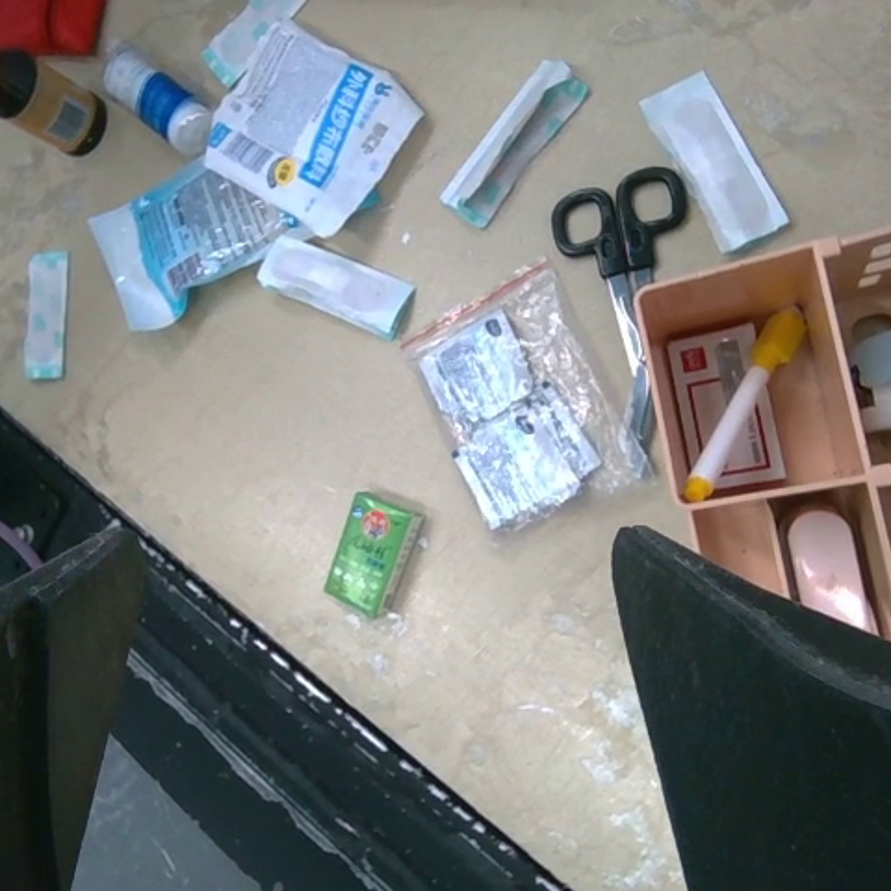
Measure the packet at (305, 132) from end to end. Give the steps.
Actual size ≈ 9.1 cm
Opposite edges: (263, 197), (354, 59)
Size in pixels = √((354 − 263)² + (197 − 59)²) = 165 px
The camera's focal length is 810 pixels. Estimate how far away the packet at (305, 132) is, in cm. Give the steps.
Distance = focal length × actual size ÷ size in pixels = 810 × 9.1 ÷ 165 = 44.7 cm
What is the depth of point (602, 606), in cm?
38.3
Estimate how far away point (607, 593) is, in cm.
38.2
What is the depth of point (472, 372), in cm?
41.2
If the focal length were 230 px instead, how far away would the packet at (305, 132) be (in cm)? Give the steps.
Distance = focal length × actual size ÷ size in pixels = 230 × 9.1 ÷ 165 = 12.7 cm
